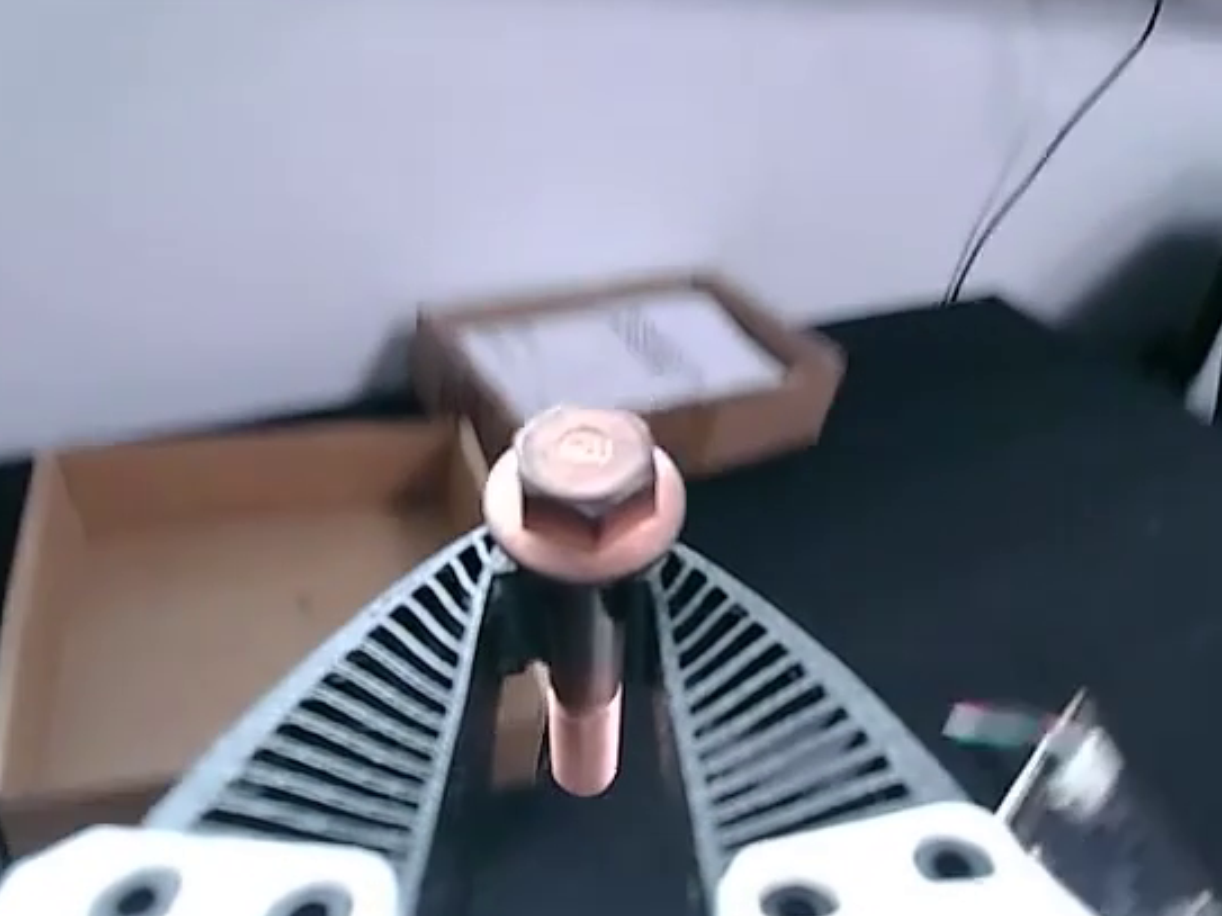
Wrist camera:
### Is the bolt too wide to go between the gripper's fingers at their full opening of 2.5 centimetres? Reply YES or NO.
NO

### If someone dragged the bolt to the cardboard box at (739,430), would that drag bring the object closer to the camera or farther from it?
farther

